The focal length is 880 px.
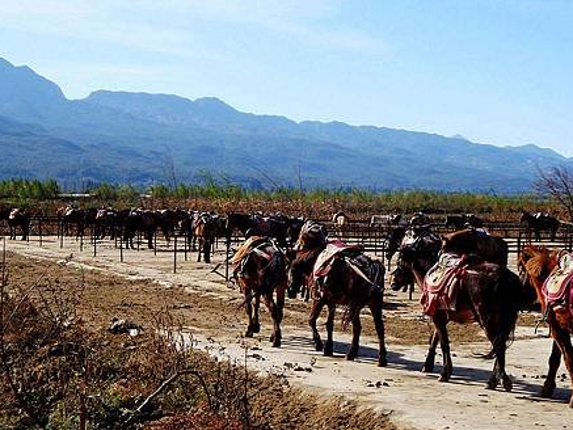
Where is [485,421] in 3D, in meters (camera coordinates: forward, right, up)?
(8.78, 2.02, -2.10)

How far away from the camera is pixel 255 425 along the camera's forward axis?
363 inches

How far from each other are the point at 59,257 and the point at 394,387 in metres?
22.1

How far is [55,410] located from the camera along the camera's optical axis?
10.4m

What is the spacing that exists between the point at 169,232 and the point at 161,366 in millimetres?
30060

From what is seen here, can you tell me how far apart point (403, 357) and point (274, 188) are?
30.7m

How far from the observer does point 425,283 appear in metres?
11.0

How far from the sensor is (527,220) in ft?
125

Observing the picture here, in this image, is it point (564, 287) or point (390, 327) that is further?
point (390, 327)

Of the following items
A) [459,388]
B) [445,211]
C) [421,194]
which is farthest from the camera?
[421,194]

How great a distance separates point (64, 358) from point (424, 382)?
4.99 metres

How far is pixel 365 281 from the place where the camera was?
12.2 metres

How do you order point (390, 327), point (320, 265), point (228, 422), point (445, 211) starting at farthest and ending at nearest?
point (445, 211) > point (390, 327) > point (320, 265) > point (228, 422)

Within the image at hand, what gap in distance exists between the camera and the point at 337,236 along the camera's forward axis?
97.6ft

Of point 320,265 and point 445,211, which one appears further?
point 445,211

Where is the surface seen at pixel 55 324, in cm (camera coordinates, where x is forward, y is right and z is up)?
(1308, -341, -162)

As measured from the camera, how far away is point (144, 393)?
10566 mm

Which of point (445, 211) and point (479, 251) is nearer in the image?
point (479, 251)

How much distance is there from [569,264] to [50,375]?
691 centimetres

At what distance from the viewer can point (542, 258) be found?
10120mm

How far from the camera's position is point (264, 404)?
10313 millimetres

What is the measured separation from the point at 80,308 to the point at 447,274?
331 inches

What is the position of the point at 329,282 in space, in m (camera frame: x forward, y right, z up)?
(12.46, 0.62, -0.96)
